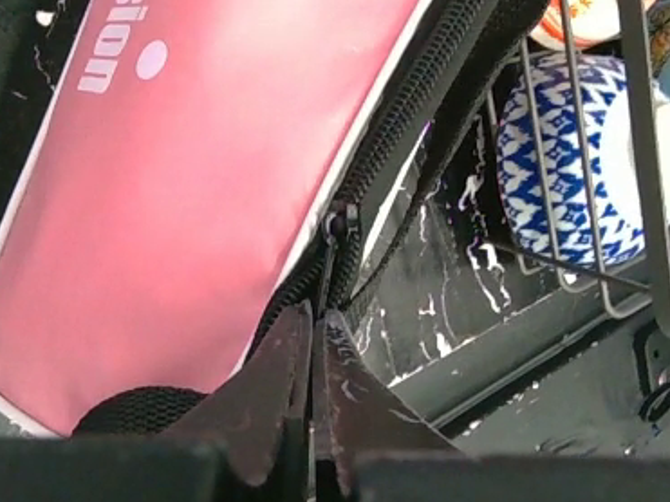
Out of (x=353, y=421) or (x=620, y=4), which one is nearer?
(x=353, y=421)

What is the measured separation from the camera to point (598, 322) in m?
0.446

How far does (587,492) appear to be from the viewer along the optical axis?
0.108 feet

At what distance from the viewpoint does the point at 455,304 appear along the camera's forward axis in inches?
14.52

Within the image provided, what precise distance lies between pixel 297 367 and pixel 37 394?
98mm

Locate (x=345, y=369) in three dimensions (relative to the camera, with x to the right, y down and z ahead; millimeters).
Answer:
(2, 18, 107)

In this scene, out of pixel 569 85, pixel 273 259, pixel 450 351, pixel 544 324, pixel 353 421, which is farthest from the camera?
pixel 544 324

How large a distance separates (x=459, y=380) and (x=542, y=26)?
0.607 feet

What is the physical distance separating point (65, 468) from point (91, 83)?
0.565ft

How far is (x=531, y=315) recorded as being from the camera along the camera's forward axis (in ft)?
1.331

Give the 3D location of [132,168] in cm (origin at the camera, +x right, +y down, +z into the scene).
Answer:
(-4.8, -2.0, 16.6)

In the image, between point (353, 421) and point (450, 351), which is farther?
point (450, 351)

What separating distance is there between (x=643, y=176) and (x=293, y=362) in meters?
0.206

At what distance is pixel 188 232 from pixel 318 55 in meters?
0.048

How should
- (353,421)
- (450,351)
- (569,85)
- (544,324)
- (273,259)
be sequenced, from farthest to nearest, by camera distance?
(544,324)
(450,351)
(569,85)
(273,259)
(353,421)

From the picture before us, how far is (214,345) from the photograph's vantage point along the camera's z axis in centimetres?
15.3

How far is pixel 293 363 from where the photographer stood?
11.0 centimetres

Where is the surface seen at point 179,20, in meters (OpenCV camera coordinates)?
(-0.038, -0.057, 0.171)

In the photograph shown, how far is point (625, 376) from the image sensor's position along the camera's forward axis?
454 mm

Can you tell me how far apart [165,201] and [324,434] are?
0.092m

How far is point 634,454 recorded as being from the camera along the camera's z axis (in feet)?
1.502

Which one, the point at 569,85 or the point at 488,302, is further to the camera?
the point at 488,302

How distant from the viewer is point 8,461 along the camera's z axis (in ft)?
0.109
